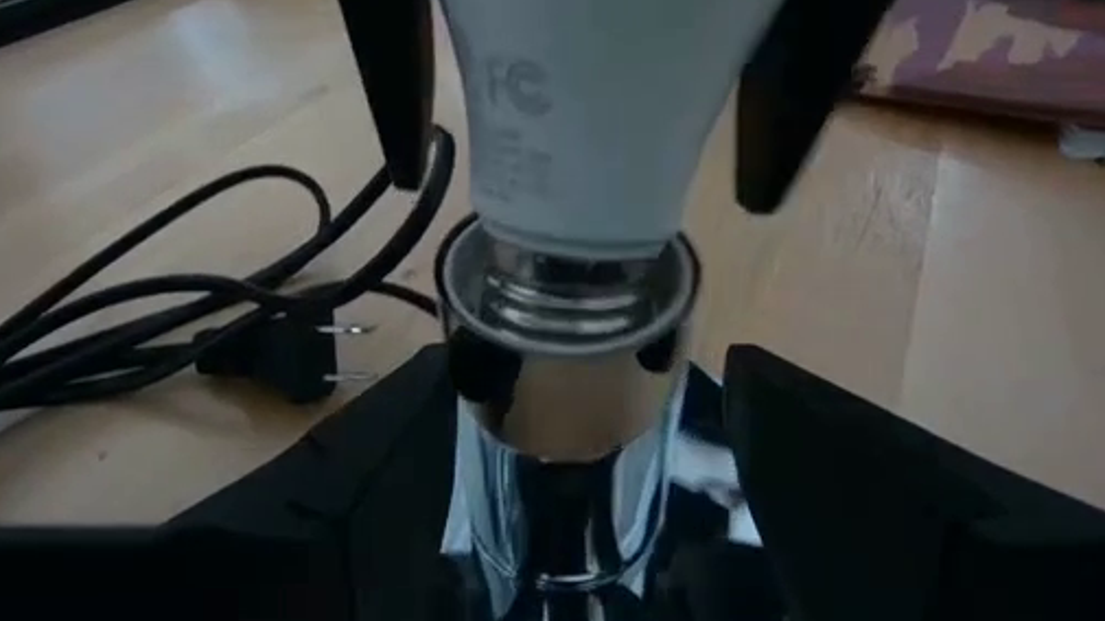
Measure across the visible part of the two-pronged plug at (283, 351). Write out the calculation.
Physical size ≈ 2.2 cm
Edge pixels: (280, 318), (289, 399)
Size in pixels = sqrt((289 - 280)^2 + (399 - 318)^2) = 81 px
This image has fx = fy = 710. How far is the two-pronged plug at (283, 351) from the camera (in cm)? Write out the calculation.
Distance = focal length * physical size / size in pixels = 710 * 2.2 / 81 = 19.3 cm
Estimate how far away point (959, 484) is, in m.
0.064
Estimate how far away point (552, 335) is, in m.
0.089
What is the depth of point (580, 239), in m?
0.084
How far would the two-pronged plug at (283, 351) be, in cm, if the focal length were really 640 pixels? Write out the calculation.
Distance = focal length * physical size / size in pixels = 640 * 2.2 / 81 = 17.4 cm
